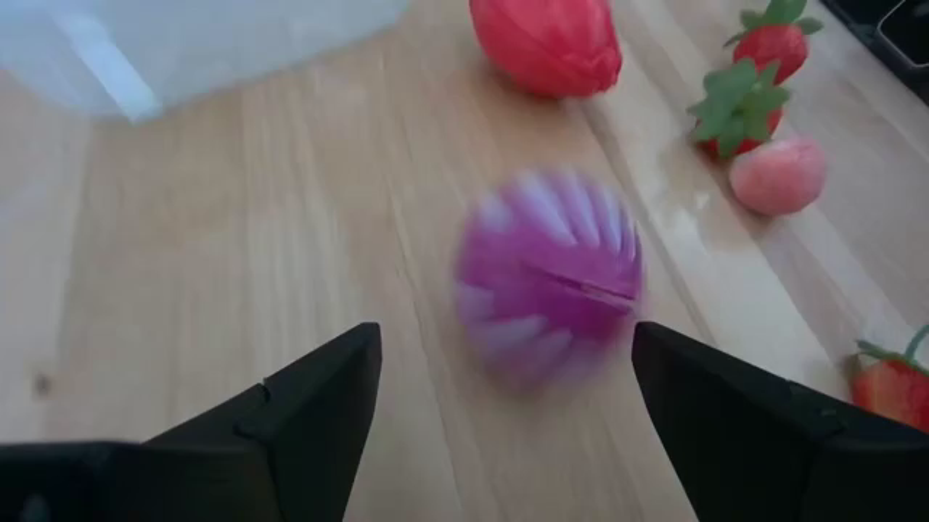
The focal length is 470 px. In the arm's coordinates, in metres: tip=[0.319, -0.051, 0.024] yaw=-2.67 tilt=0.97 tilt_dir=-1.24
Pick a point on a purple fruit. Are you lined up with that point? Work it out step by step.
Purple fruit: pixel (549, 276)
Where the gripper would land if lowered vertically: (480, 396)
Error right in the image ≈ 0.009 m
Error up in the image ≈ 0.017 m
Image right, in the arm's axes = (cos(yaw), sin(yaw)) = (cos(-2.67), sin(-2.67)) = (-0.891, -0.454)
Image up, in the arm's axes = (-sin(yaw), cos(yaw)) = (0.454, -0.891)
Move = error right * image right + error up * image up = 0.009 * (-0.891, -0.454) + 0.017 * (0.454, -0.891) = (0.000, -0.019) m
Goal = tip + move = (0.319, -0.051) + (0.000, -0.019) = (0.319, -0.070) m
Length of the move = sqrt(0.000^2 + (-0.019)^2) = 0.019 m
Lined up (within 0.02 m)? 0.019 < 0.02, so yes
